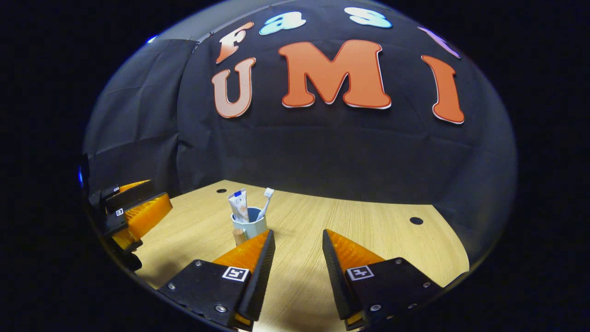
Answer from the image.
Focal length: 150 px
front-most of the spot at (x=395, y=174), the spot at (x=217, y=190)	The spot at (x=395, y=174)
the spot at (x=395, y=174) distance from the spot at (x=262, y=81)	63.3 cm
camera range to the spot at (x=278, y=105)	50.0 cm
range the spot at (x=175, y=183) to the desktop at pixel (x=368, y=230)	101.1 cm
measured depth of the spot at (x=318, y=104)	44.1 cm
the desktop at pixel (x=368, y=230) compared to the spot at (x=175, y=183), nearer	The desktop at pixel (x=368, y=230)
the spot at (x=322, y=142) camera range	49.5 cm
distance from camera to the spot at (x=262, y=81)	47.7 cm
